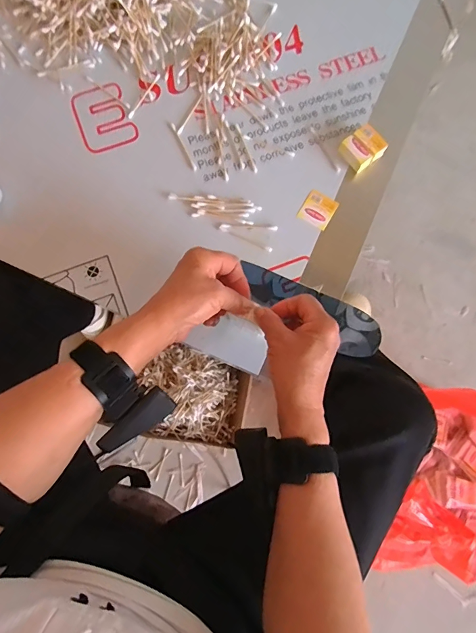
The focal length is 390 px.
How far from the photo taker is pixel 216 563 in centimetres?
37.5

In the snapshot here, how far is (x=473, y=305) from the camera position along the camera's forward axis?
0.959 meters

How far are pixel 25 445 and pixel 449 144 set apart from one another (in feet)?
3.900

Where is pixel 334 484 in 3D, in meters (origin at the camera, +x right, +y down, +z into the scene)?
(0.078, 0.136, 0.314)

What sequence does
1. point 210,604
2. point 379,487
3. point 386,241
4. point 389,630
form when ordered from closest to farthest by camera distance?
point 210,604, point 379,487, point 389,630, point 386,241

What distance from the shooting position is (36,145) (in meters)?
0.515

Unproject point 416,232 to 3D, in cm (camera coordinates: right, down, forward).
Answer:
(44.8, -21.0, 98.0)

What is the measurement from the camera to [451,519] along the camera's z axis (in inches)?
25.92

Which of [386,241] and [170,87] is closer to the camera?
[170,87]

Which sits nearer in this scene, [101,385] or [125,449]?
[101,385]

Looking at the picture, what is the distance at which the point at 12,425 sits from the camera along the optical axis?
273mm

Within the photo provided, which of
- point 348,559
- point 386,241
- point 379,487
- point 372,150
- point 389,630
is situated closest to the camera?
point 348,559

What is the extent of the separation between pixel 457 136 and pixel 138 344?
3.643 ft

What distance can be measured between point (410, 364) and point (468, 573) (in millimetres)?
415

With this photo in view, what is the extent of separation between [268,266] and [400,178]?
2.334 ft

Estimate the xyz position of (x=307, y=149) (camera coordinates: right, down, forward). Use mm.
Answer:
(91, -220, 514)

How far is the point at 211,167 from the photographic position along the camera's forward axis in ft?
1.651

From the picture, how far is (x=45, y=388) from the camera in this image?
29.3 cm

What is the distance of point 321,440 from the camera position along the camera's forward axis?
12.82 inches

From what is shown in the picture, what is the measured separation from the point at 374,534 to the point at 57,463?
320 mm

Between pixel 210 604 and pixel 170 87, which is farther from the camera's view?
pixel 170 87

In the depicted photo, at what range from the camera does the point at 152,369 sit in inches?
33.44

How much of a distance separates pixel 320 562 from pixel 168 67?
23.04 inches
